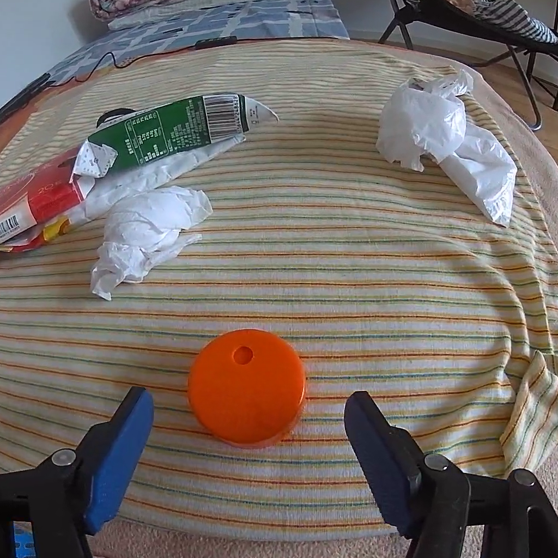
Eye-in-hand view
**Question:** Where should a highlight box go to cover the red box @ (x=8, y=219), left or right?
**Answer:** left

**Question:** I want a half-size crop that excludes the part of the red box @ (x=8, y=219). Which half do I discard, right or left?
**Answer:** left

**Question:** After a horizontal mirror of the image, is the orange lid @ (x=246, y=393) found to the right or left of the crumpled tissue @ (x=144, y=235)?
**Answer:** left

